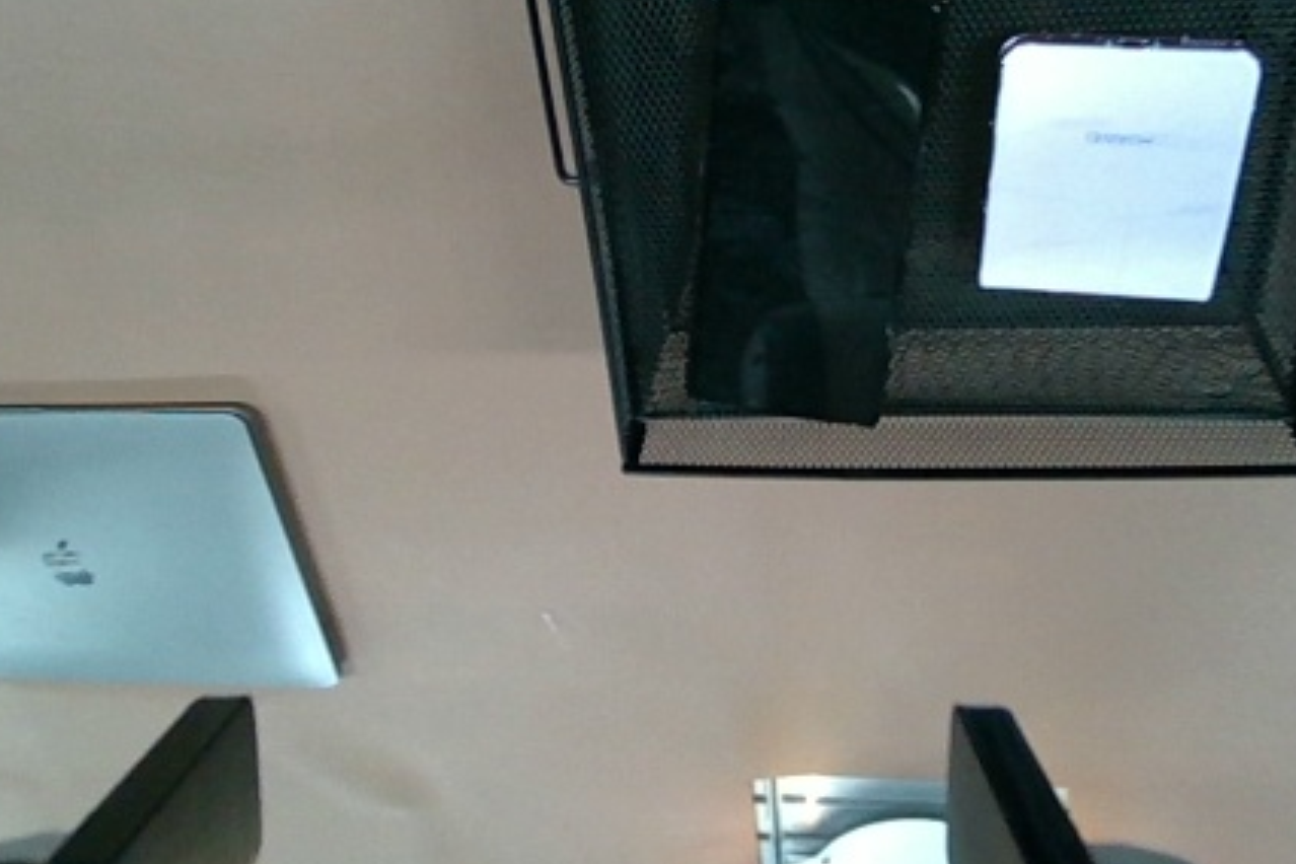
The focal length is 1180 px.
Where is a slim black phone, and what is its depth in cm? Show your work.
Pixel: (822, 65)
Edge pixels: (703, 187), (912, 208)
Size in pixels = sqrt((912 - 703)**2 + (208 - 187)**2) = 210 px
Actual size ~ 6.8 cm
Depth = focal length * actual size / size in pixels = 1180 * 6.8 / 210 = 38.2 cm
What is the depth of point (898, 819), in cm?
73.1
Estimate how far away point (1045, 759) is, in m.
0.700
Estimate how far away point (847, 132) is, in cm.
37.5
